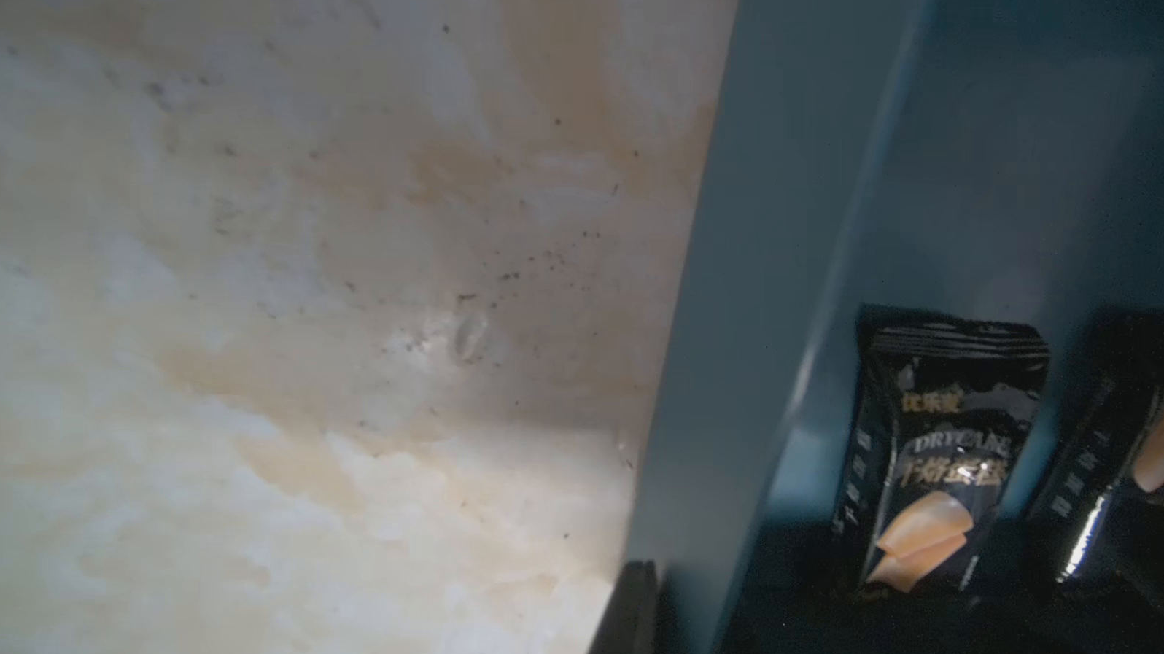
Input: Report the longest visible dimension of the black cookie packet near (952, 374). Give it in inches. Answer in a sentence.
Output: Along its longest axis, the black cookie packet near (952, 374) measures 2.9 inches.
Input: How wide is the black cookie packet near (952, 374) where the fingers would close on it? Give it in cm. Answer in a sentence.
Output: A grasp on the black cookie packet near (952, 374) requires a jaw opening of about 4.2 centimetres.
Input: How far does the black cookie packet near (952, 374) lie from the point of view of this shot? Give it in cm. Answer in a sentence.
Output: In this image, the depth of the black cookie packet near (952, 374) is roughly 11.5 centimetres.
